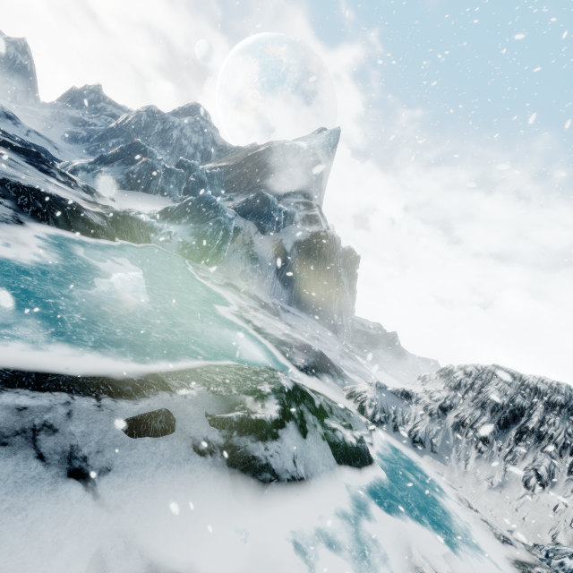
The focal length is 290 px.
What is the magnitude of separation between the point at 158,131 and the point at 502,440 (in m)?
86.3

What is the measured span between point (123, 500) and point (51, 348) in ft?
11.0

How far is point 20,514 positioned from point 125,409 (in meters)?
1.64

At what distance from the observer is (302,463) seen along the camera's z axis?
557cm

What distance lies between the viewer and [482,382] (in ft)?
42.4

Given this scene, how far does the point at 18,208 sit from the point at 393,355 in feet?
128

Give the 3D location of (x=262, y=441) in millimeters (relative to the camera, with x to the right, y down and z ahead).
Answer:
(-436, 2853, 5262)

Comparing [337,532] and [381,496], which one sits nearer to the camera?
[337,532]

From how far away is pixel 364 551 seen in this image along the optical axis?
16.2 feet

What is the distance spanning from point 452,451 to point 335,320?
22156 millimetres

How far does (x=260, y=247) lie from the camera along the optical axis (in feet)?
102

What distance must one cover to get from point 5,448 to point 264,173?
50343mm

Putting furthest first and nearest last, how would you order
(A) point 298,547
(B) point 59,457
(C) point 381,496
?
1. (C) point 381,496
2. (A) point 298,547
3. (B) point 59,457

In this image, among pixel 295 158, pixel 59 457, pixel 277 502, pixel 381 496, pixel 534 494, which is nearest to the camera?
pixel 59 457

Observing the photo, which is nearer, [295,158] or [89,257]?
[89,257]

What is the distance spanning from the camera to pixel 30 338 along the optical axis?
5184 mm

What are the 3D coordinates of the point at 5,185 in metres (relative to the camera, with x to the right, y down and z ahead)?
(-10.44, -3.75, 10.66)

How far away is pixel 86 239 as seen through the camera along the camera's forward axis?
40.8ft

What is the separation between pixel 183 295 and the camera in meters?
13.8

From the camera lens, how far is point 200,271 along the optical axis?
20.4 metres

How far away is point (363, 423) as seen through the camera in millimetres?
10070

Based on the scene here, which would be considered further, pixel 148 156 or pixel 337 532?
pixel 148 156

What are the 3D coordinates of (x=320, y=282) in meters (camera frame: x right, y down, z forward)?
(4.03, -0.47, 33.50)
